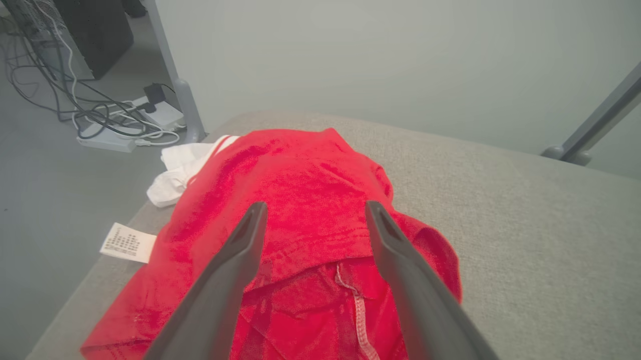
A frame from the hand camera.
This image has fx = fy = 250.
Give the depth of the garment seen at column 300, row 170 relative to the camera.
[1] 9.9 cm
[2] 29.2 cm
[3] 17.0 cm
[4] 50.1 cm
[3] 17.0 cm
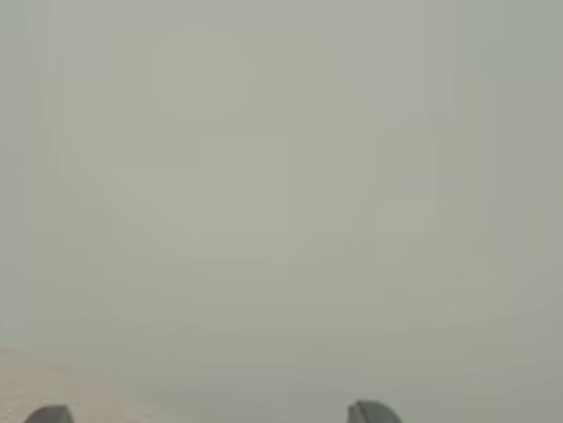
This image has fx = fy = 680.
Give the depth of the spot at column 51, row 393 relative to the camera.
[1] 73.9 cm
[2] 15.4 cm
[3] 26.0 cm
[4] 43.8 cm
[4] 43.8 cm
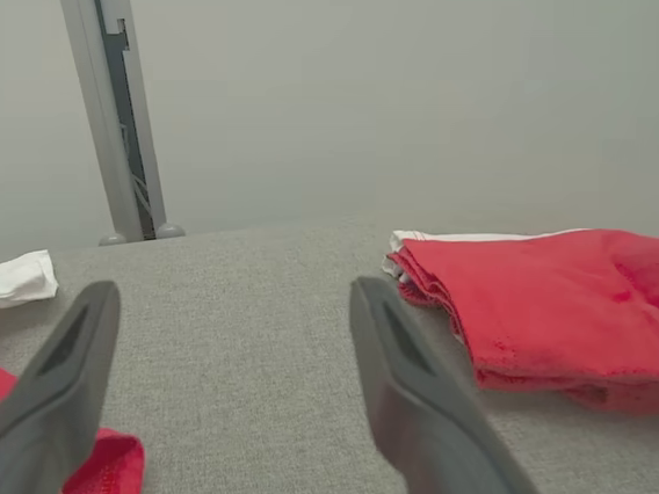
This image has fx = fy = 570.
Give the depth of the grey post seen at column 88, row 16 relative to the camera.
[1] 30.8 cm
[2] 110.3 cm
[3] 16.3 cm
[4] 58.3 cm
[4] 58.3 cm
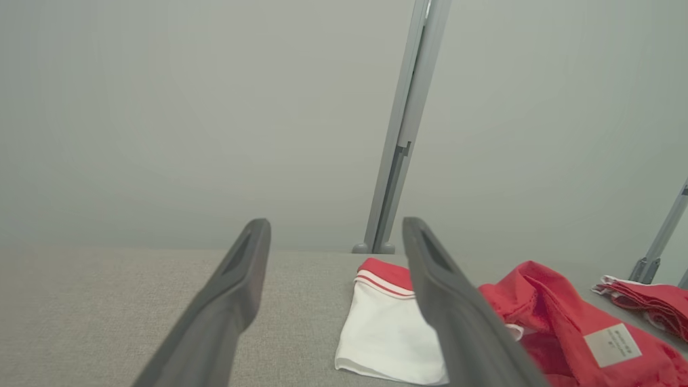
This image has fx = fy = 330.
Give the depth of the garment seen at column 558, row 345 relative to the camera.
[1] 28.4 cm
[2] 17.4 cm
[1] 28.4 cm
